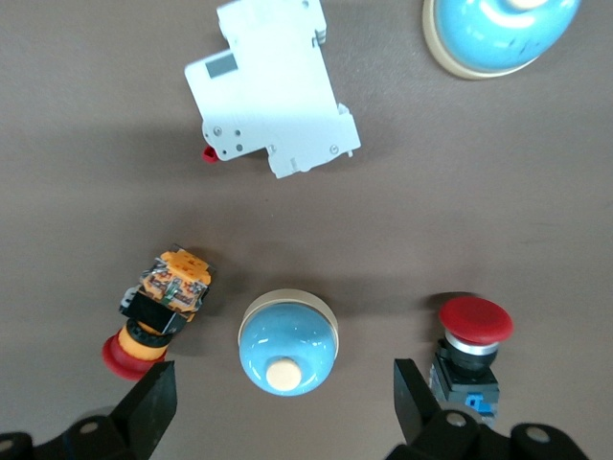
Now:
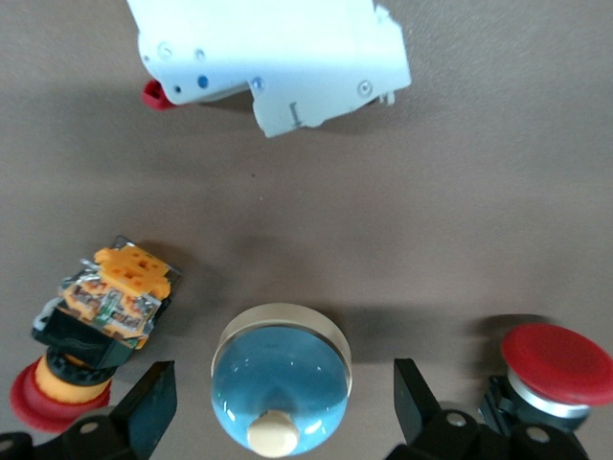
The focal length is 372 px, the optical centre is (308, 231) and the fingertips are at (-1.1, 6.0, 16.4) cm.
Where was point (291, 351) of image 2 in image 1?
[294, 320]
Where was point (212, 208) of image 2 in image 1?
[238, 223]
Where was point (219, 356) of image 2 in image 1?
[244, 325]
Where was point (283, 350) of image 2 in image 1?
[289, 319]
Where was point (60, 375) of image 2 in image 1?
[137, 339]
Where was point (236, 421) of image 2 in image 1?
[257, 367]
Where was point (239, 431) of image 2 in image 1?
[260, 374]
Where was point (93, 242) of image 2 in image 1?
[155, 249]
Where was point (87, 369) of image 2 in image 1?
[155, 335]
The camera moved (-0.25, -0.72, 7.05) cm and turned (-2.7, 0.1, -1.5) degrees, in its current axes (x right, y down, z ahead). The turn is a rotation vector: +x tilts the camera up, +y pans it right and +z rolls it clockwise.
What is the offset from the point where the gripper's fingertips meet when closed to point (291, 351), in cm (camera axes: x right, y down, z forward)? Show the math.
In image 1: (294, 320)
Lens distortion: small
Without the rotation = (294, 320) rotated by (2.7, -0.1, 1.5) degrees = (291, 301)
Parallax in y = 301 - 351 = -50 px
Pixels from centre = 301 - 231 = 70 px
Depth = (focal length * move down - pixels from centre * move ahead) / parallax = (372 * (-0.72) - 70 * 7.05) / (-50) = (-267.84 - 493.5) / (-50) = -761.34 / (-50) = 15.2 cm
Right of the camera = (x - centre x) * depth / focal length = (291 - 308) * 15.2 / 372 = -0.7 cm
Down from the camera = (y - centre y) * depth / focal length = (351 - 231) * 15.2 / 372 = 4.9 cm
Offset = (right, down, depth) - fingertips = (-0.7, 4.9, 15.2) - (-1.1, 6.0, 16.4) = (0.4, -1.1, -1.2) cm
Between the fingers? maybe
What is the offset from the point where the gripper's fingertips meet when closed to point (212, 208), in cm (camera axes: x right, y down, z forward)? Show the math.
In image 1: (238, 223)
Lens distortion: small
Without the rotation = (238, 223) rotated by (2.7, -0.1, 1.5) degrees = (238, 204)
Parallax in x = 238 - 212 = 26 px
Pixels from centre = 238 - 308 = -70 px
Depth = (focal length * move right - pixels from centre * move ahead) / parallax = (372 * (-0.25) - (-70) * 7.05) / 26 = (-93 - (-493.5)) / 26 = 400.5 / 26 = 15.4 cm
Right of the camera = (x - centre x) * depth / focal length = (212 - 308) * 15.4 / 372 = -4.0 cm
Down from the camera = (y - centre y) * depth / focal length = (208 - 231) * 15.4 / 372 = -1.0 cm
Offset = (right, down, depth) - fingertips = (-4.0, -1.0, 15.4) - (-1.1, 6.0, 16.4) = (-2.9, -7.0, -1.0) cm
Between the fingers? no
